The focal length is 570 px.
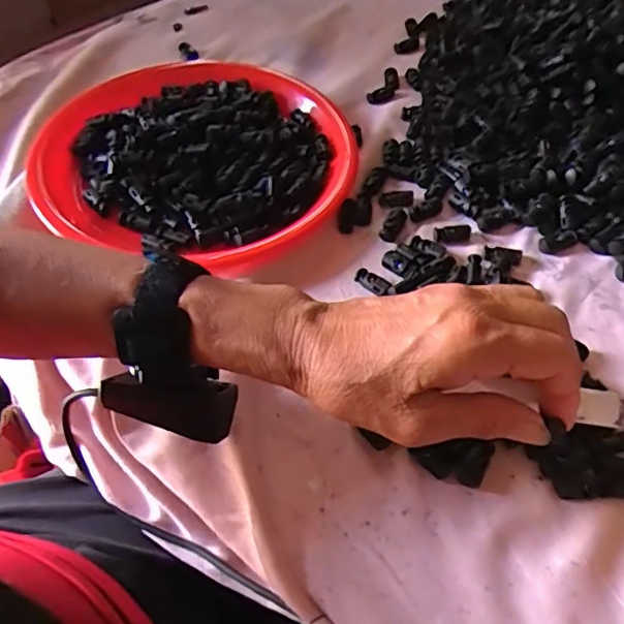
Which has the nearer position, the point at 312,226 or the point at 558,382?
the point at 558,382

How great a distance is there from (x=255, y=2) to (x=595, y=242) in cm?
46.0

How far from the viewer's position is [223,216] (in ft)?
1.42

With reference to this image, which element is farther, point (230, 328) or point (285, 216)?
point (285, 216)

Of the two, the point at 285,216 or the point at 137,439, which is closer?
the point at 137,439

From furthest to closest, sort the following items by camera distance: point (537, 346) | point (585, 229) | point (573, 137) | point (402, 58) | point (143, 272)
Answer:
point (402, 58) → point (573, 137) → point (585, 229) → point (143, 272) → point (537, 346)

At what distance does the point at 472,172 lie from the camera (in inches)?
17.84

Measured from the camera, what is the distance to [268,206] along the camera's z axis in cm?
43.3

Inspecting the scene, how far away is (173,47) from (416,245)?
0.38 meters

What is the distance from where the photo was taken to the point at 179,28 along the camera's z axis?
0.64 m

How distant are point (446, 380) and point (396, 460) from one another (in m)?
0.10

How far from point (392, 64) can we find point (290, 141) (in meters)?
0.17

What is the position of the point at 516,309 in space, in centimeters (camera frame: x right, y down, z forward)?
(9.4, -0.1, 26.4)

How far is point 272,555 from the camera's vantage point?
0.980 ft

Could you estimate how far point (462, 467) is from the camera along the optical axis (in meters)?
0.32

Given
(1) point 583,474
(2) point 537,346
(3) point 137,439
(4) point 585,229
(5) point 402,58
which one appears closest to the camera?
(2) point 537,346

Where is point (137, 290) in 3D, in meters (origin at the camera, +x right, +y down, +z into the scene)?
(-0.083, -0.010, 0.273)

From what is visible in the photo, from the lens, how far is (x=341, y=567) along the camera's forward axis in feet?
0.97

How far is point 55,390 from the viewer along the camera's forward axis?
0.38 m

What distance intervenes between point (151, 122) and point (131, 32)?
0.671 ft

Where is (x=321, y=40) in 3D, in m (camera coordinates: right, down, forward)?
(0.010, -0.290, 0.612)

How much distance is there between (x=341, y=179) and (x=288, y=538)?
0.28 m

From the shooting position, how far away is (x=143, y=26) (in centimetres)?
62.1
